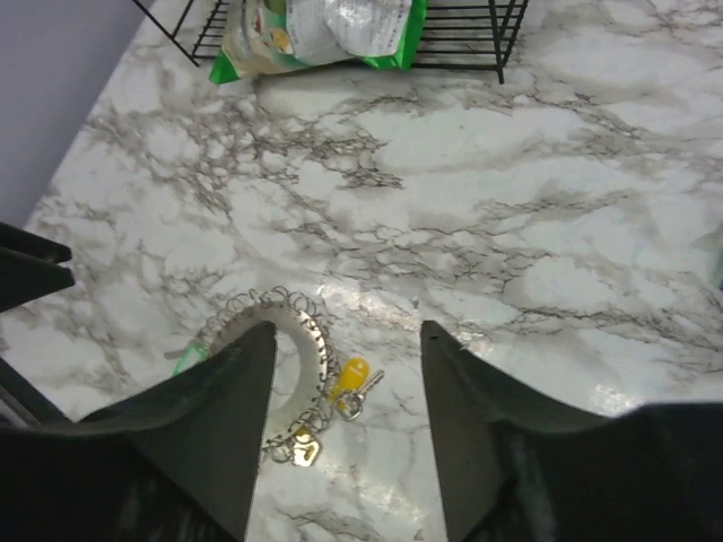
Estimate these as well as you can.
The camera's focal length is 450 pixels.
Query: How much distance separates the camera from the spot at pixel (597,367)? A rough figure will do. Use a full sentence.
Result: The spot at pixel (597,367) appears at a camera distance of 33 centimetres.
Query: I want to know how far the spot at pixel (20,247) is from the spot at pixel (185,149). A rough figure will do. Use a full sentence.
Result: The direct distance between the spot at pixel (20,247) and the spot at pixel (185,149) works out to 26 centimetres.
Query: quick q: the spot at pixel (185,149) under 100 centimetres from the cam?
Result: yes
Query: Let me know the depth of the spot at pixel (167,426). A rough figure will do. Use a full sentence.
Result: The distance from the camera to the spot at pixel (167,426) is 7 centimetres.
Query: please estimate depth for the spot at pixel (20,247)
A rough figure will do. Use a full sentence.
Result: In camera coordinates, the spot at pixel (20,247) has a depth of 35 centimetres.
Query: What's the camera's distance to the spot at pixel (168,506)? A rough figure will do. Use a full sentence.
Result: The estimated depth of the spot at pixel (168,506) from the camera is 7 centimetres.
